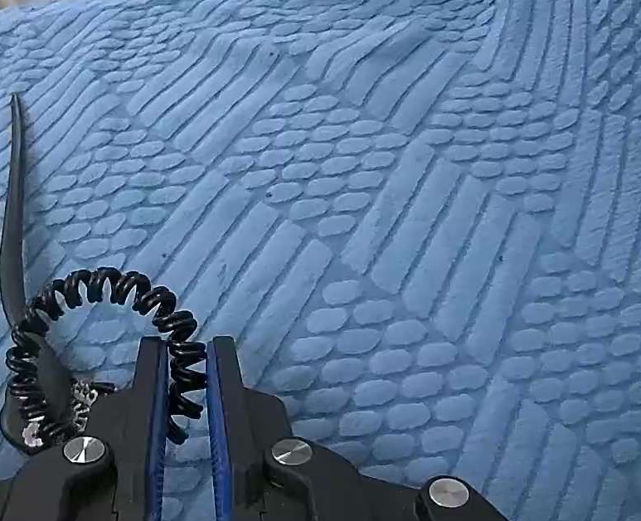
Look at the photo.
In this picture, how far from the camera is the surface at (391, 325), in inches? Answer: About 6.3 in.
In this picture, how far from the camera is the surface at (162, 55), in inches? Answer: About 8.6 in.
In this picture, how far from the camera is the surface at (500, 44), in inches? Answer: About 8.5 in.
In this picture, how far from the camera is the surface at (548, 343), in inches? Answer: About 6.2 in.
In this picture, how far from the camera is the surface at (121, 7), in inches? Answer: About 9.3 in.
